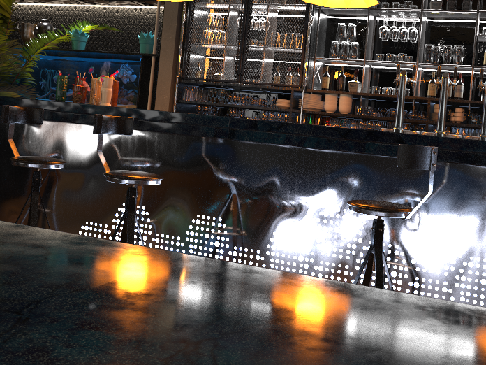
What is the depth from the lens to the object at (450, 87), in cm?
663.1
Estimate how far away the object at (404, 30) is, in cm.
685.5
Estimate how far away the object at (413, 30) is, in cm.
666.5
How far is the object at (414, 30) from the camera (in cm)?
682.0
